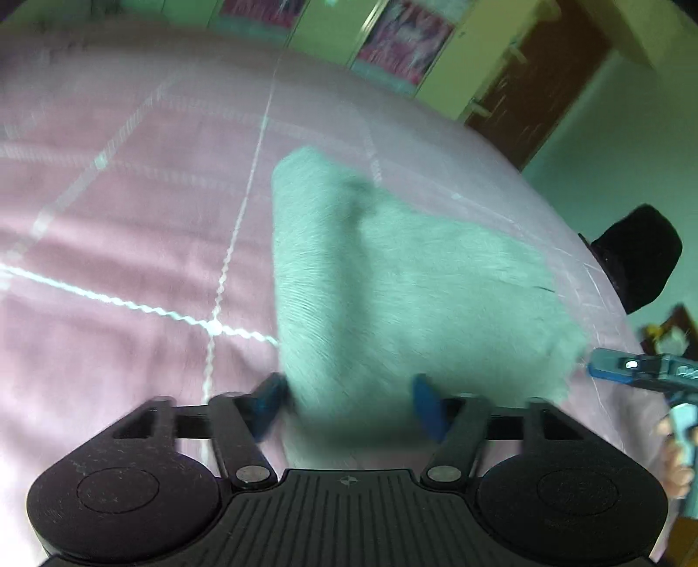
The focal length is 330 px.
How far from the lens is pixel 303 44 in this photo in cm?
126.8

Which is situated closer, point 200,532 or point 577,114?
point 200,532

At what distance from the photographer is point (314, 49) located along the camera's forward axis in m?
1.30

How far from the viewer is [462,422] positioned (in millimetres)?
85

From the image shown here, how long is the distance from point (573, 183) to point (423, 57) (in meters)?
1.66

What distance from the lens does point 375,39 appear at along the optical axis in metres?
1.30

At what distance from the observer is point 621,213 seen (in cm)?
178.8

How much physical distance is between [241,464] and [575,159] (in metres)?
3.05

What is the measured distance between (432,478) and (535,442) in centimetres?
3.2

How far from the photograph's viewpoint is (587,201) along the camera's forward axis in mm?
2026

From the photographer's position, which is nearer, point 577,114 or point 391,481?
point 391,481

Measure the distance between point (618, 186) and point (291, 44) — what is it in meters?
2.48

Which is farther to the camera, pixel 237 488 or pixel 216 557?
pixel 237 488

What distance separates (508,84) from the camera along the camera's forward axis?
1870mm

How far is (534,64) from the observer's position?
67.69 inches

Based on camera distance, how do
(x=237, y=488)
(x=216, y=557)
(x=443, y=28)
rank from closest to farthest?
(x=216, y=557) → (x=237, y=488) → (x=443, y=28)

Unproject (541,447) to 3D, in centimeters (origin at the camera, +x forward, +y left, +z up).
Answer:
(6.5, -4.8, -3.6)

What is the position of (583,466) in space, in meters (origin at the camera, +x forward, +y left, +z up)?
(0.054, -0.054, -0.038)

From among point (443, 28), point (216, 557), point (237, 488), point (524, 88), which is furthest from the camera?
point (524, 88)

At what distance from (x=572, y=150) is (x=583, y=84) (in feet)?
2.30

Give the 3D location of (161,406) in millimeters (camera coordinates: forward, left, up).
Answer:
(86, 58, -32)

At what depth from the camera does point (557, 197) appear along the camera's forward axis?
2.25m

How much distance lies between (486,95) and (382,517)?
268.3 centimetres
